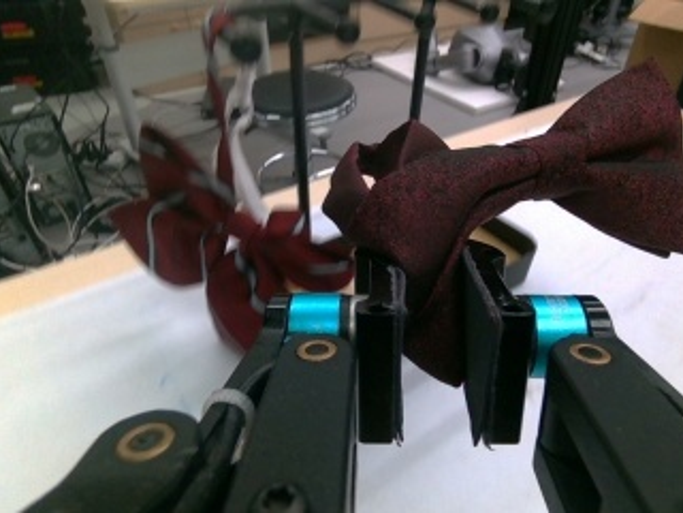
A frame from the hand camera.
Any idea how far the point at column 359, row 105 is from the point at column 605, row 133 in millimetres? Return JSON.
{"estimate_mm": 2275}
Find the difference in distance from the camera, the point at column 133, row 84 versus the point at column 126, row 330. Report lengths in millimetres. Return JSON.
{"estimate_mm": 1334}
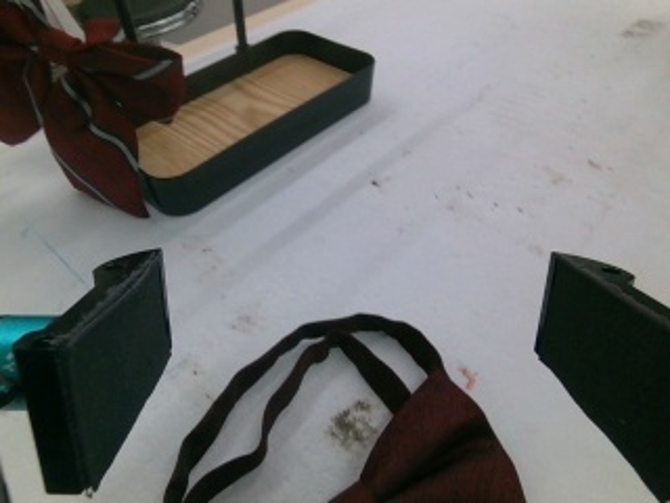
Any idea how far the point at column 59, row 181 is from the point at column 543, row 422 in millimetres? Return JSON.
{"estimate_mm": 315}
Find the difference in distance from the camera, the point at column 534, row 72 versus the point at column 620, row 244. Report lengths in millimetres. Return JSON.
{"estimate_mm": 134}
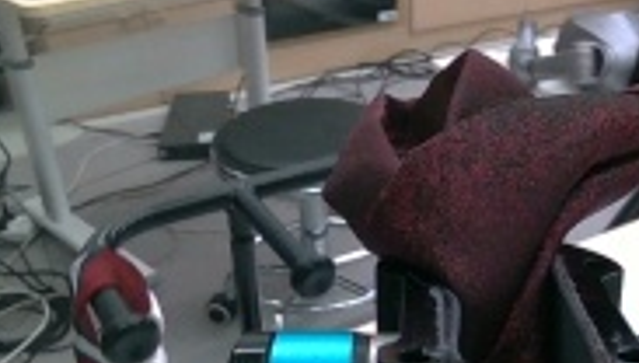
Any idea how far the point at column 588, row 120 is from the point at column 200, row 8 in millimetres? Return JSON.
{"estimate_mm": 1883}
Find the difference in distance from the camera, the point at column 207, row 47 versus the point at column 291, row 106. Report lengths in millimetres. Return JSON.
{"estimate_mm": 527}
